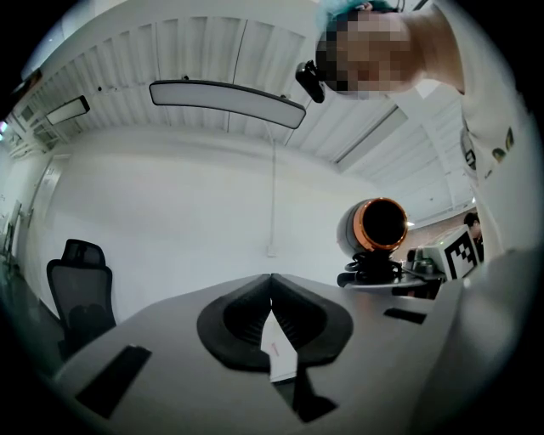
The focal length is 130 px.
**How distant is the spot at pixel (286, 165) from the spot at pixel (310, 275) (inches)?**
44.8

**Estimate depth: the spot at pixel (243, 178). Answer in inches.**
44.5

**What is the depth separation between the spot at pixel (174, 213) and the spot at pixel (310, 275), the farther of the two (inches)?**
7.3

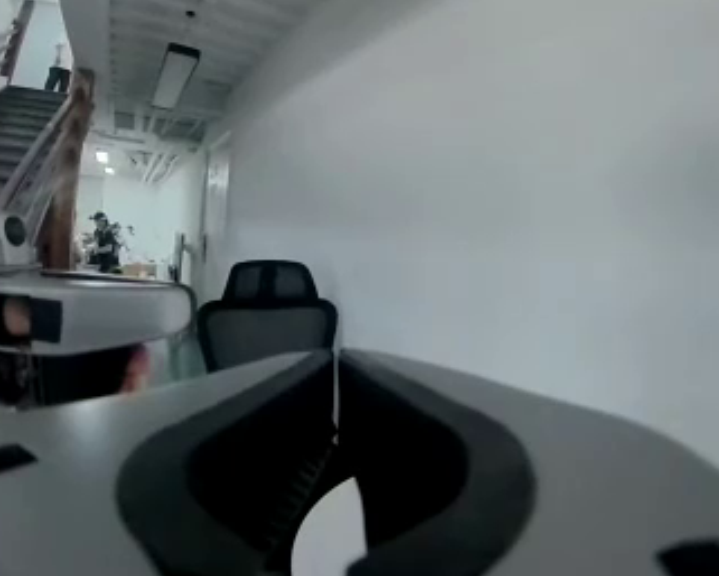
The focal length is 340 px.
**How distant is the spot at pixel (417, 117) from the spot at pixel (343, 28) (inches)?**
27.9

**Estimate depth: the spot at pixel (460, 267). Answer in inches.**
36.1

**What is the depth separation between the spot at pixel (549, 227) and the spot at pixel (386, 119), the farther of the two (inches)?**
14.7

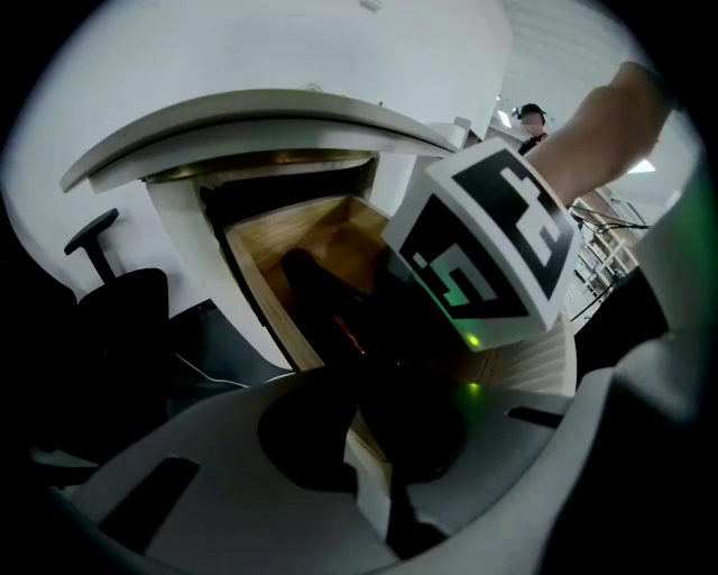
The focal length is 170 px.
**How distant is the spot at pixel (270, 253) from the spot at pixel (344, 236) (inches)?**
5.5

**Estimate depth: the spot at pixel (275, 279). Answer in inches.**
9.8

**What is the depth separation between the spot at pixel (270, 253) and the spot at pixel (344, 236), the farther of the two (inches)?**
3.0

